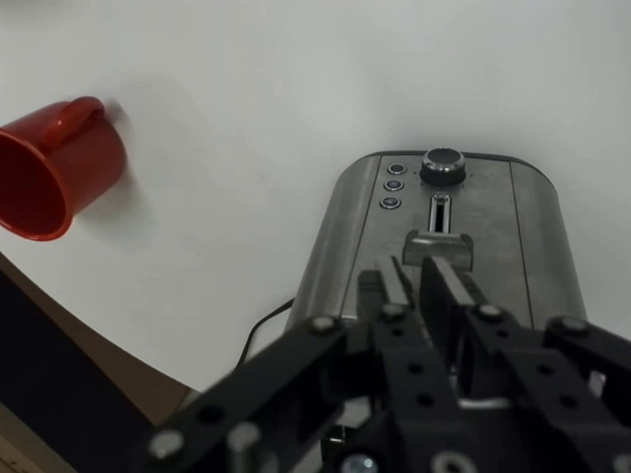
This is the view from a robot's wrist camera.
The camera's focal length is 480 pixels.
The toaster at (486, 223) is less than 40 cm from camera, true?
Yes
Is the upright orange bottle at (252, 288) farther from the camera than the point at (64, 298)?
This image doesn't seem to have an upright orange bottle in it.
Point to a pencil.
I can't spot any pencil.
